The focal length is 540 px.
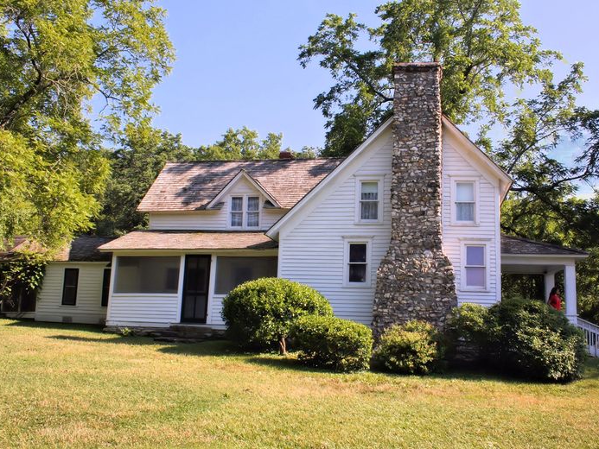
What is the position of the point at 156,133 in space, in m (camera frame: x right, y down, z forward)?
(-5.65, -3.59, 21.52)

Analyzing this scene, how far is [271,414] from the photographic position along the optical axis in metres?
8.06

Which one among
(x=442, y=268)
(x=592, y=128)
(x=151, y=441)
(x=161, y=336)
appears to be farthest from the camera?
(x=592, y=128)

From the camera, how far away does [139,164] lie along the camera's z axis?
42.0 m

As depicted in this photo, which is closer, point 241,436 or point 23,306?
point 241,436

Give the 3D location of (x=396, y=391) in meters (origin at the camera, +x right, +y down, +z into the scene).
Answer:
(1.85, 3.20, 10.35)

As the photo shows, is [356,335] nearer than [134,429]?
No

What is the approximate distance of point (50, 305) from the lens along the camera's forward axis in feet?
79.9

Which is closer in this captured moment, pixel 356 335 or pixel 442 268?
pixel 356 335

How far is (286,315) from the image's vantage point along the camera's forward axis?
49.0ft

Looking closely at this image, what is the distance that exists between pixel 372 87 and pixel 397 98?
40.9ft

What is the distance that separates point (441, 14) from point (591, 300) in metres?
17.1

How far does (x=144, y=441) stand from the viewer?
6701mm

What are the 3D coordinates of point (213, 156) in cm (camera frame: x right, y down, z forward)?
(-681, -541, 4343)

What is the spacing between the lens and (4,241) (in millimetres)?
21828

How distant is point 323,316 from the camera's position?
14.9m

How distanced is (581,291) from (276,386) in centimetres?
2417

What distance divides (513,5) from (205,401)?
2640 cm

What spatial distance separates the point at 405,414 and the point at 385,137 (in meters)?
11.4

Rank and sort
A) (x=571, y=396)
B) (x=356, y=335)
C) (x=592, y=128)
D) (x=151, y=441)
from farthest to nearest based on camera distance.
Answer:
(x=592, y=128), (x=356, y=335), (x=571, y=396), (x=151, y=441)

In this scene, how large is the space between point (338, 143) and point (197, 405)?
21847mm

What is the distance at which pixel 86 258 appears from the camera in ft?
79.5

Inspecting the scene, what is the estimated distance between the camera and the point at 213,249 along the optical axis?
19426mm
